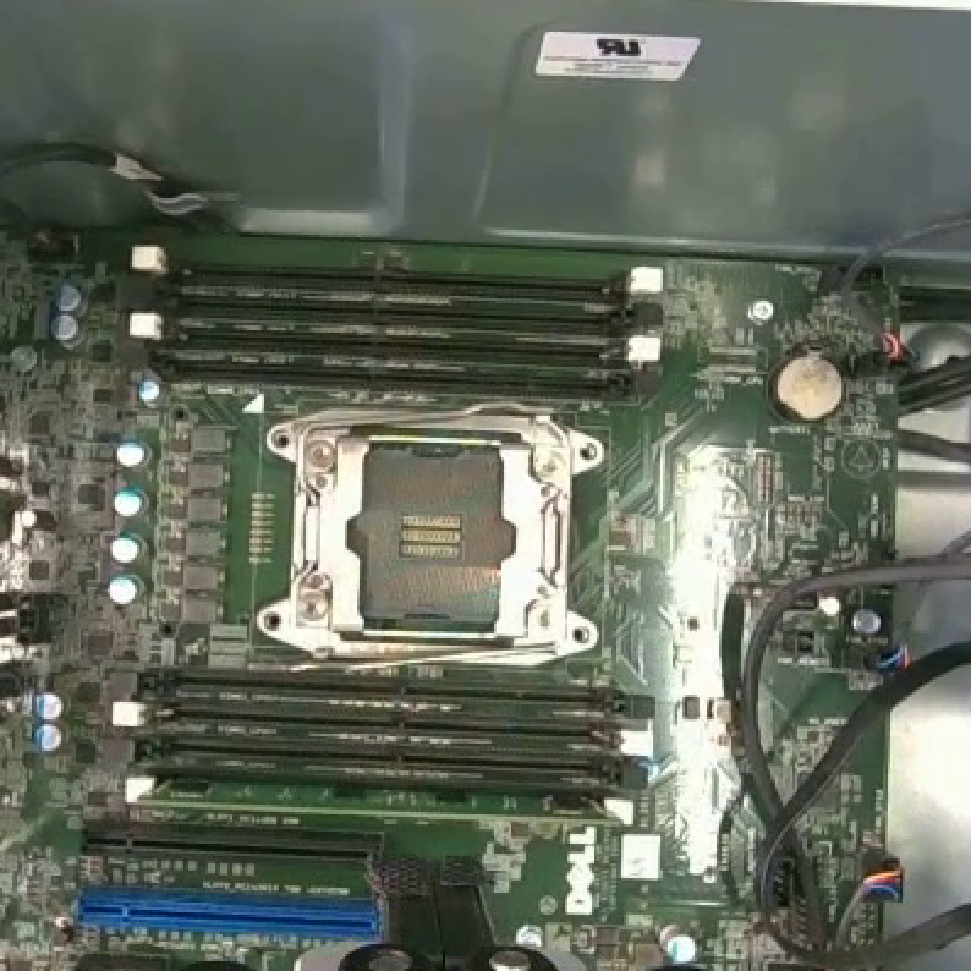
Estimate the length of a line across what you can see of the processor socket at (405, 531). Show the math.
Real span ≈ 8.4 cm
Endpoints: (295, 528), (569, 537)
Span in the image = √((569 − 295)² + (537 − 528)²) = 274 px
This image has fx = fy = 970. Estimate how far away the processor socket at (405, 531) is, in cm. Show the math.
Depth = focal length × real span / span in the image = 970 × 8.4 / 274 = 29.7 cm
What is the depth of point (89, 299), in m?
0.304
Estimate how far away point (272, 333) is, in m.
0.301
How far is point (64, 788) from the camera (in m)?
0.299
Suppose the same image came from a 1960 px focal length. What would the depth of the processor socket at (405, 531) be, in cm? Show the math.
Depth = focal length × real span / span in the image = 1960 × 8.4 / 274 = 60.1 cm
